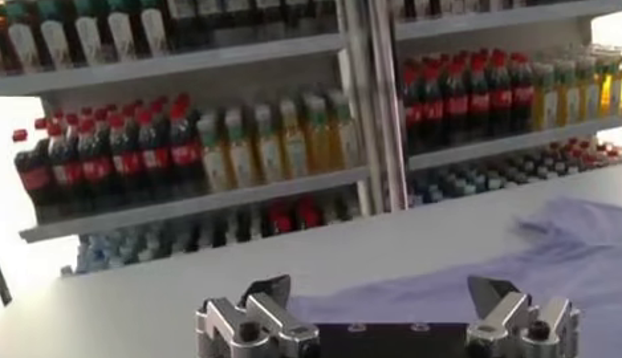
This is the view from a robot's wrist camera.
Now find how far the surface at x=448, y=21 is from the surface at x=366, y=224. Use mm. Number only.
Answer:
785
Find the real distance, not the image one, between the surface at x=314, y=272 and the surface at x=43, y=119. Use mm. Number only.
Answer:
1008
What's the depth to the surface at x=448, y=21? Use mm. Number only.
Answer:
1174
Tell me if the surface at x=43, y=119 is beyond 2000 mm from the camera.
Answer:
nope
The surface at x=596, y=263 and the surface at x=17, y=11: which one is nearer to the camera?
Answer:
surface at x=596, y=263
